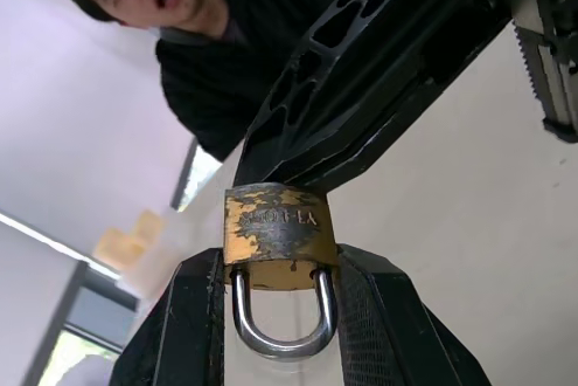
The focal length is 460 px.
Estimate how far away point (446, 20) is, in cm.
9.4
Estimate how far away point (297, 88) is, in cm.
10.3
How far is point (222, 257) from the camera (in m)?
0.09
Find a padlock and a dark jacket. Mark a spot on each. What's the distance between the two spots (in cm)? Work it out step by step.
Padlock: at (279, 243), depth ≈ 9.2 cm
Dark jacket: at (209, 97), depth ≈ 88.1 cm
Difference in the image plane ≈ 25.5 cm
Depth difference = 88.1 - 9.2 = 78.9 cm
Straight-line distance = sqrt(difference in the image plane^2 + depth difference^2) = sqrt(25.5^2 + 78.9^2) = 82.9 cm
